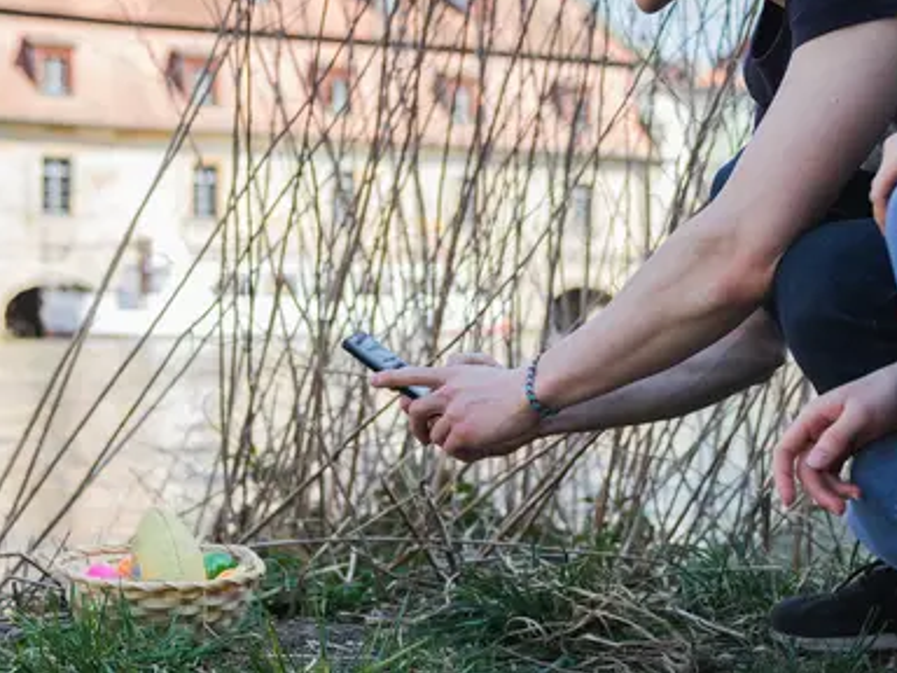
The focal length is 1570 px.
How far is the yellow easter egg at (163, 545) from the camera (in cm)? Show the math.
Edge pixels: (129, 552), (202, 552)
True size ≈ 9.3 cm
Apparent size = 202 − 129 = 73 px
Depth = focal length × true size / apparent size = 1570 × 9.3 / 73 = 200.0 cm
